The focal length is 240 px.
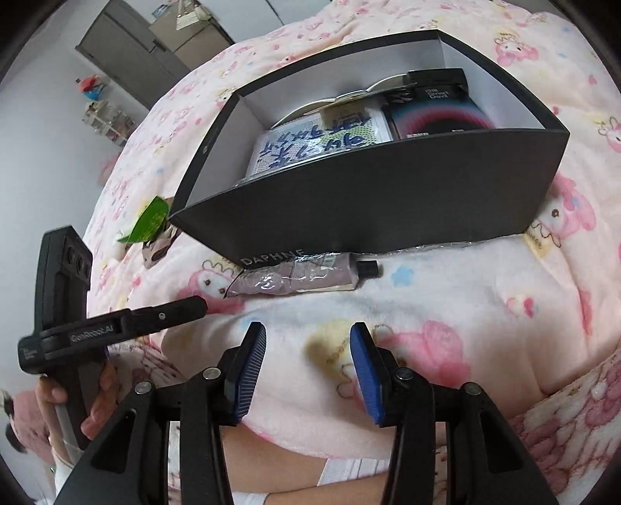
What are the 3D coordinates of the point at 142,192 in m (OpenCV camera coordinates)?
(-0.383, -0.171, 0.444)

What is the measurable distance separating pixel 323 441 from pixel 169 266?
28.6 centimetres

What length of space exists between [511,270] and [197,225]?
9.68 inches

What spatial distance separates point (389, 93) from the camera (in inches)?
8.43

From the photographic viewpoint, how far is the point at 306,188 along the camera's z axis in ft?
0.439

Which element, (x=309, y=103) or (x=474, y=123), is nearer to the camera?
(x=474, y=123)

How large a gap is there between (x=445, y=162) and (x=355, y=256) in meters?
0.111

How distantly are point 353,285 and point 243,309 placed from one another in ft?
0.366

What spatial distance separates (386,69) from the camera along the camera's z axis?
0.217 meters

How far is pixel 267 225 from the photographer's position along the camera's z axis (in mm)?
173

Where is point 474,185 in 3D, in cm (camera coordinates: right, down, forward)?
(9.7, -4.7, 10.9)

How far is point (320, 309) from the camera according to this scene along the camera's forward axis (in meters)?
0.180

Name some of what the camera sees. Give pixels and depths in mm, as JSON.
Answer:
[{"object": "box", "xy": [369, 205], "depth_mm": 141}, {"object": "tube", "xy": [303, 277], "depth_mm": 201}, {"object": "blanket", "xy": [446, 295], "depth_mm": 148}]

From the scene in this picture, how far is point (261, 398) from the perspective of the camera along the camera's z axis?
6.41 inches

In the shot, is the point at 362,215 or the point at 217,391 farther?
the point at 362,215

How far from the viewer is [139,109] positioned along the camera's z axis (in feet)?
5.880

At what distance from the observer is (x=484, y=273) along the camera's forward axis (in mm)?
141

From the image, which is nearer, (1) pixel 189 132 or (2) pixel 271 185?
(2) pixel 271 185
